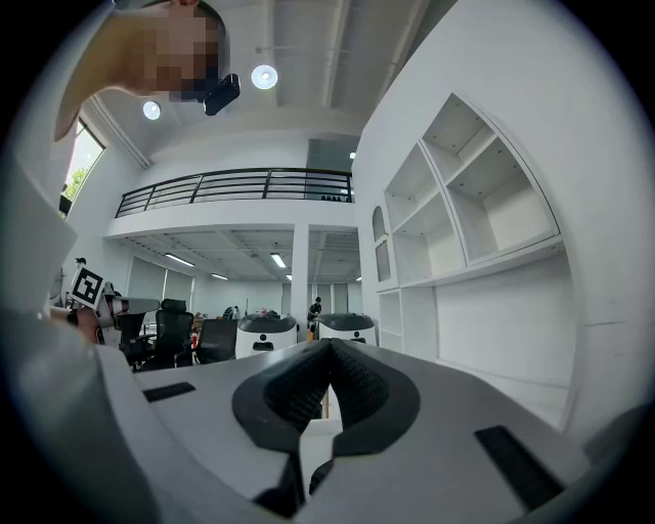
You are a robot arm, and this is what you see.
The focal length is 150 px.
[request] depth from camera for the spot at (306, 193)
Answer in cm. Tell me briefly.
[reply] The range from the camera to the spot at (306, 193) is 268.9 centimetres.
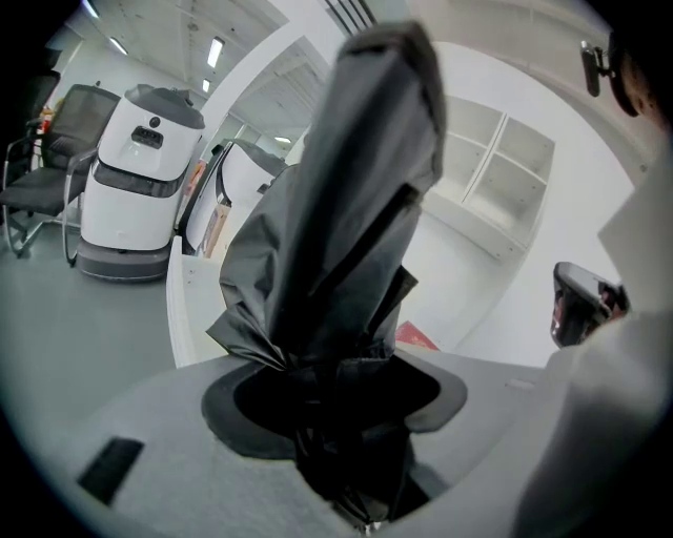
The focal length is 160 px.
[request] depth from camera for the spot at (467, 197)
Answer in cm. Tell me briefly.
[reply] The range from the camera to the spot at (467, 197) is 45.8 centimetres.
